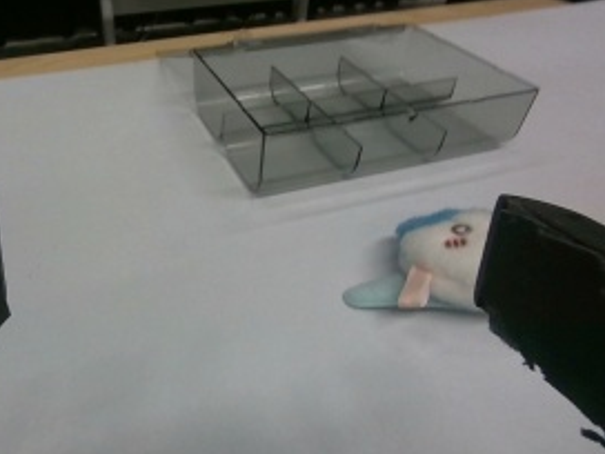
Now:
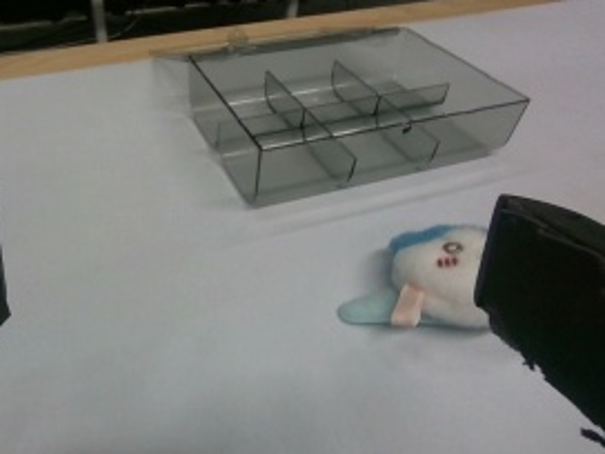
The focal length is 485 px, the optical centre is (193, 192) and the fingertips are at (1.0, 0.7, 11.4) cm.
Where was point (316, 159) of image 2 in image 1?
[321, 149]
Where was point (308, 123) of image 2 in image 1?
[313, 116]
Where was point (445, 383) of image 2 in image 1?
[455, 367]
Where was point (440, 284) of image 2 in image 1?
[448, 265]
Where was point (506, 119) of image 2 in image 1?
[514, 109]
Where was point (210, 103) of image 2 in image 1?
[215, 98]
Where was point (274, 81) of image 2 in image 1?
[280, 76]
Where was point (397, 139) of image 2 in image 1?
[403, 130]
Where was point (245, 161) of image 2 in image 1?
[250, 151]
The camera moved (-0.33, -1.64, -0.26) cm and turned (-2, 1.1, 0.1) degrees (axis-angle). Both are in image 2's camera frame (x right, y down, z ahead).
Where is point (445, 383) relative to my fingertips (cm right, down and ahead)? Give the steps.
Same point in image 1: (455, 367)
Lens distortion: small
With the camera's turn undone = (455, 367) rotated by (2, -1.1, -0.1) degrees = (440, 346)
Disparity in y = 346 - 383 = -37 px
Pixels from centre = 346 - 192 = 154 px
Depth = (focal length * move down - pixels from centre * move ahead) / disparity = (485 * (-1.64) - 154 * (-0.26)) / (-37) = (-795.4 - (-40.04)) / (-37) = -755.36 / (-37) = 20.4 cm
Right of the camera ≈ 10.7 cm
Down from the camera ≈ 8.2 cm
Offset = (right, down, depth) - fingertips = (10.7, 8.2, 20.4) - (1.0, 0.7, 11.4) = (9.7, 7.5, 9.0) cm
Would closing now pinch that exact spot? no
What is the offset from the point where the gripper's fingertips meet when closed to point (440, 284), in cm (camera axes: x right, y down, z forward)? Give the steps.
Same point in image 1: (448, 265)
Lens distortion: small
With the camera's turn undone = (448, 265) rotated by (2, -1.1, -0.1) degrees = (435, 247)
Disparity in y = 247 - 284 = -37 px
Pixels from centre = 247 - 192 = 55 px
Depth = (focal length * move down - pixels from centre * move ahead) / disparity = (485 * (-1.64) - 55 * (-0.26)) / (-37) = (-795.4 - (-14.3)) / (-37) = -781.1 / (-37) = 21.1 cm
Right of the camera = (x - centre x) * depth / focal length = (440 - 193) * 21.1 / 485 = 10.7 cm
Down from the camera = (y - centre y) * depth / focal length = (284 - 192) * 21.1 / 485 = 4.0 cm
Offset = (right, down, depth) - fingertips = (10.7, 4.0, 21.1) - (1.0, 0.7, 11.4) = (9.7, 3.3, 9.7) cm
Would closing now pinch that exact spot? no
